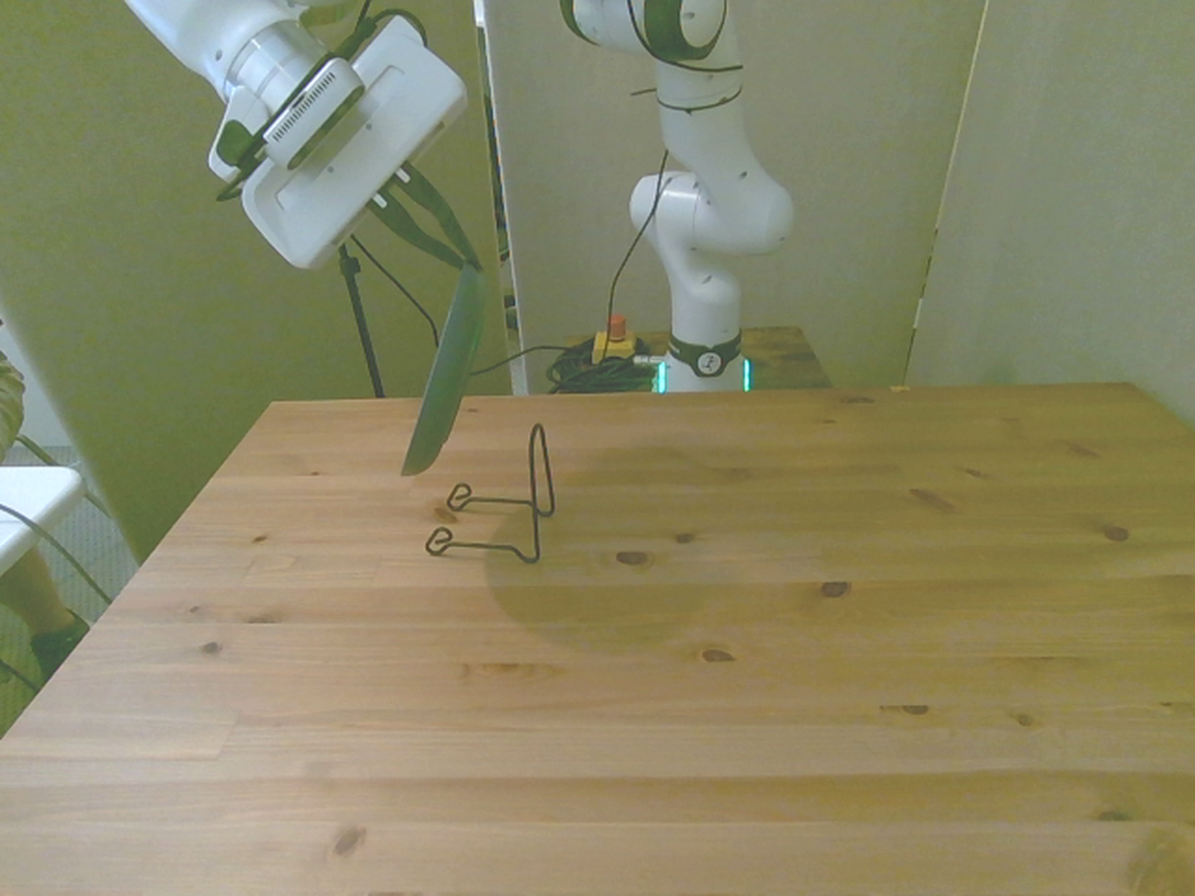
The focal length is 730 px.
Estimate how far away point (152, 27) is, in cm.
53.7
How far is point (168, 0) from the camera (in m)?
0.517
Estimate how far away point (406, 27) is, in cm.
56.5
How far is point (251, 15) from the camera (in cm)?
52.6
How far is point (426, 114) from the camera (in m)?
0.566
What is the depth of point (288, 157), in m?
0.564
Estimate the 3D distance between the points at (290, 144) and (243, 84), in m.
0.048
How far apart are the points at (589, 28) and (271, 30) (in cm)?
43.7
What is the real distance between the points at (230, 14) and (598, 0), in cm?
42.8
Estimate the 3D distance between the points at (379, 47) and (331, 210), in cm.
12.7
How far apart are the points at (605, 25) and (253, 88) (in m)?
0.446
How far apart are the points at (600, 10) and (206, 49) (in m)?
0.448
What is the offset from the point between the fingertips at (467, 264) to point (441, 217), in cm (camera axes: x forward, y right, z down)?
-1.9, -1.8, -3.3
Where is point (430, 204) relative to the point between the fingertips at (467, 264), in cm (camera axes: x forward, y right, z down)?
-2.2, -2.6, -4.3
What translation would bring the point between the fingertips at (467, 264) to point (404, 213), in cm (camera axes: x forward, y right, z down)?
-2.2, -4.7, -3.5
